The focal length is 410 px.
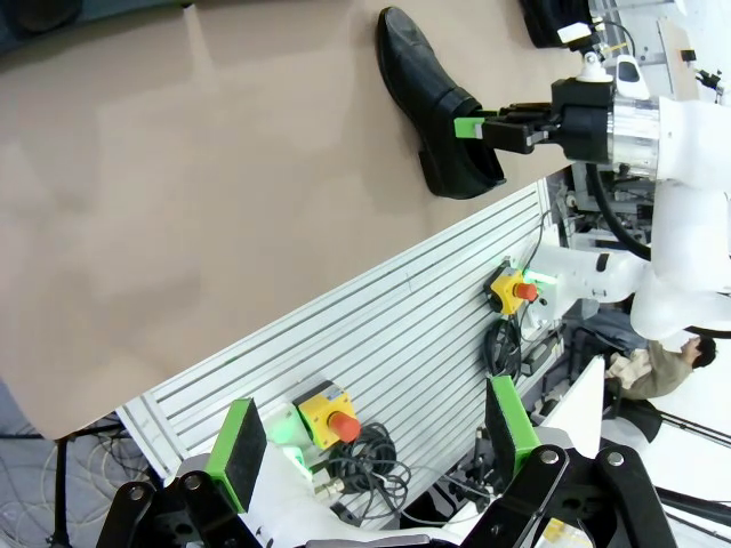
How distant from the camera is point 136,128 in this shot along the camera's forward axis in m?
0.328

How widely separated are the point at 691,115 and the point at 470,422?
82.6cm

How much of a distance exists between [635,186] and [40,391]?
3.004m

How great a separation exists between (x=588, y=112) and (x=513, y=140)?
8.6 centimetres

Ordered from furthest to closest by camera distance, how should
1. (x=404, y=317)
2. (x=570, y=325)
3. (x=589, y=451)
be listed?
(x=570, y=325) → (x=589, y=451) → (x=404, y=317)

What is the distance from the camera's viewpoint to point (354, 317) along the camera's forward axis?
69.1cm

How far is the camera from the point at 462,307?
2.811 ft

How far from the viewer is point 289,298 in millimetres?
457

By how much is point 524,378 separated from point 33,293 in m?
1.074

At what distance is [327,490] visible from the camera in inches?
24.45

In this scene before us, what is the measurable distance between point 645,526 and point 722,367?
336.8 cm

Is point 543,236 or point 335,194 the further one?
point 543,236

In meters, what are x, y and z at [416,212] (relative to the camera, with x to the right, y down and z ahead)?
(0.064, -0.092, 0.555)

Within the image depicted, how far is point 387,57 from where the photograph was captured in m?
0.465

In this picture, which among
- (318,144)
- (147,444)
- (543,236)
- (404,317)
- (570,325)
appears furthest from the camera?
(570,325)

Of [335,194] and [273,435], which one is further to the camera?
[273,435]

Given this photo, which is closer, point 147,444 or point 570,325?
point 147,444

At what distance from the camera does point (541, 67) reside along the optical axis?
71.3 centimetres

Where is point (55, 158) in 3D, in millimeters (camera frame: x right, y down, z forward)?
(-281, -110, 284)

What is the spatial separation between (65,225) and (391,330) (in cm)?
56.1

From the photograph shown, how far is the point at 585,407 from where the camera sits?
3.754 ft

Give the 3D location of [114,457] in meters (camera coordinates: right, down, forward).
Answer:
(-0.851, 0.591, 1.118)

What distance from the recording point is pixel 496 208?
2.898ft
